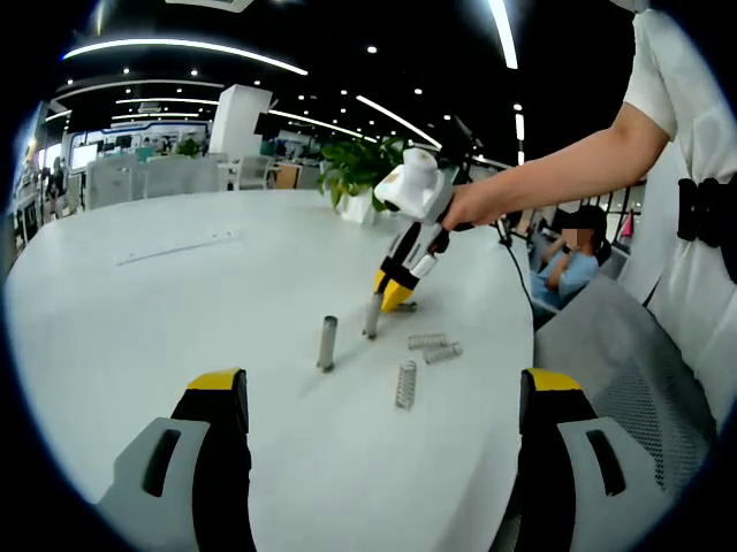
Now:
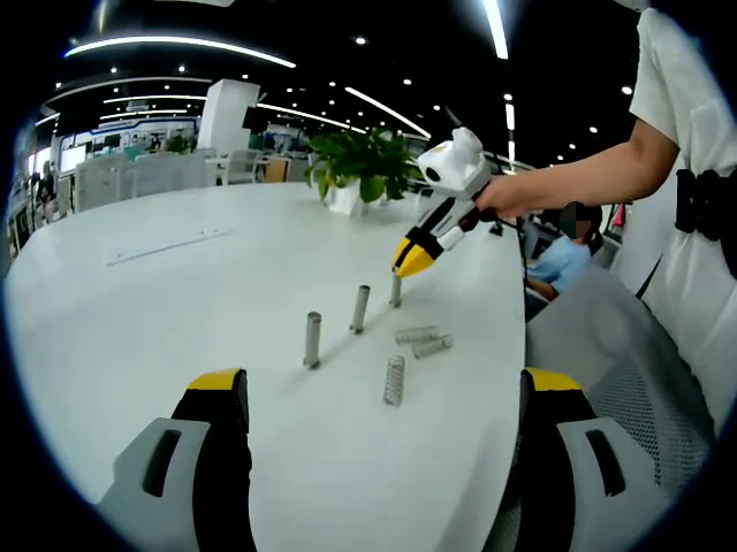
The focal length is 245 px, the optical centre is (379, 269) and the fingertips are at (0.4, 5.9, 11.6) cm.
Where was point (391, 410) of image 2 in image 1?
[402, 414]
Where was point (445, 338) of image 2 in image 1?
[454, 345]
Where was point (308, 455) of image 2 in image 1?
[317, 457]
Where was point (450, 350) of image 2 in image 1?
[460, 356]
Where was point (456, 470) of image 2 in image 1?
[462, 474]
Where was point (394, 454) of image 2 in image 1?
[404, 457]
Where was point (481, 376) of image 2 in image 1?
[490, 382]
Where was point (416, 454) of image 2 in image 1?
[425, 457]
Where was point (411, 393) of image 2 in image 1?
[422, 398]
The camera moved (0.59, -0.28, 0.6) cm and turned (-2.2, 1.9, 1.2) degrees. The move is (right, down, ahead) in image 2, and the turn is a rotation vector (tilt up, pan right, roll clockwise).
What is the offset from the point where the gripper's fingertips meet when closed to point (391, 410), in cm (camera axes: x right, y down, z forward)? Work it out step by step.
In image 1: (402, 414)
Lens distortion: too large to triangulate
Depth ≈ 18.5 cm
Right of the camera ≈ 1.1 cm
Down from the camera ≈ 12.2 cm
From the fingertips = (right, down, depth) - fingertips = (1.1, 12.2, 18.5) - (0.4, 5.9, 11.6) = (0.7, 6.3, 6.9) cm
If I closed now, would that point be between the fingertips? no
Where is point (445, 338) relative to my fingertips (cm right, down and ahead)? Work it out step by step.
In image 1: (454, 345)
Lens distortion: small
With the camera's turn undone = (454, 345) rotated by (2.2, -1.9, -1.2) degrees = (446, 333)
Parallax in y = 333 - 338 = -5 px, too small to triangulate
Depth ≈ 28.2 cm
Right of the camera ≈ 8.0 cm
Down from the camera ≈ 8.5 cm
From the fingertips = (right, down, depth) - fingertips = (8.0, 8.5, 28.2) - (0.4, 5.9, 11.6) = (7.6, 2.6, 16.6) cm
If I closed now, would that point be between the fingertips? no
